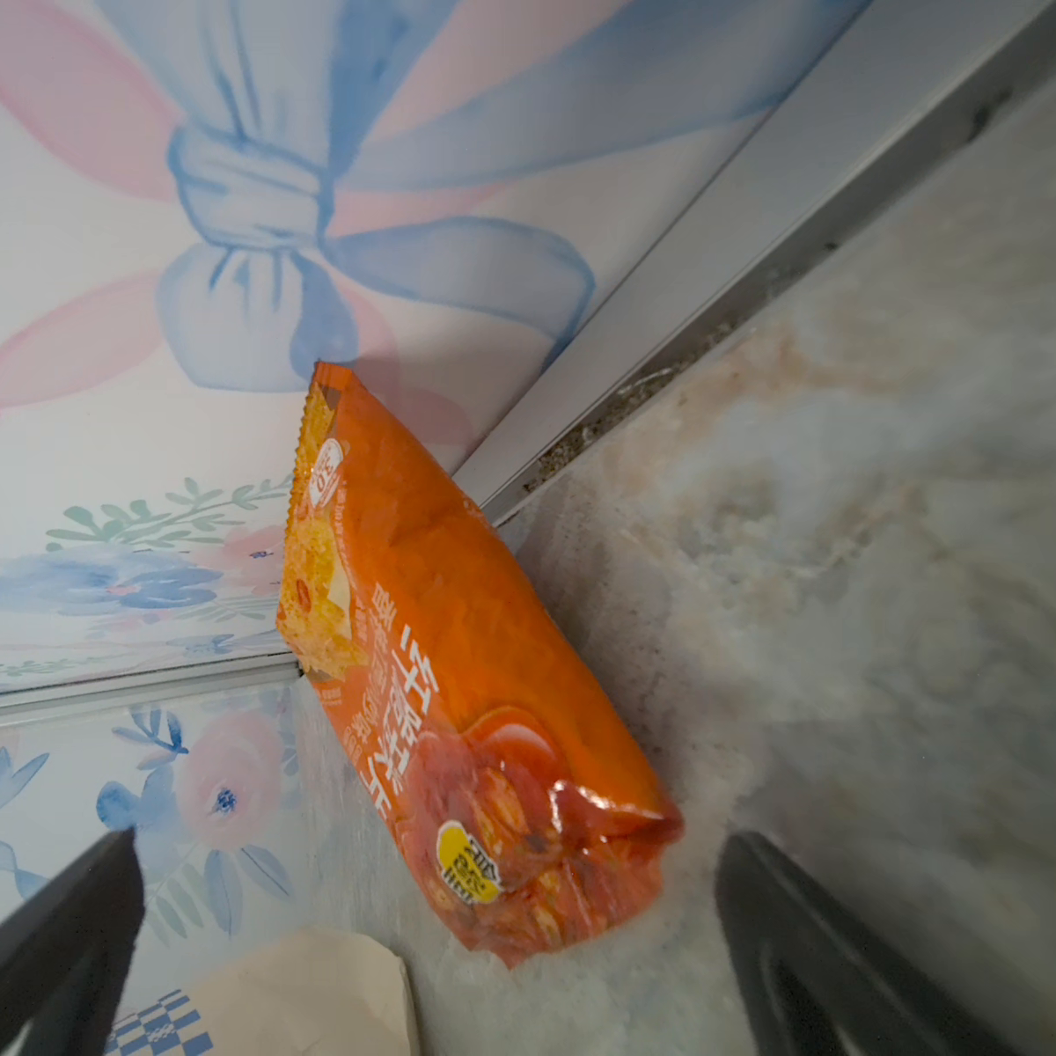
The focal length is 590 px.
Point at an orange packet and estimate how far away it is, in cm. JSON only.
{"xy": [532, 819], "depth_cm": 11.2}
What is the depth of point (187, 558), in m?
0.327
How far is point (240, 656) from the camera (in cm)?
73.7
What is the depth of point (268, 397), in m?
0.186
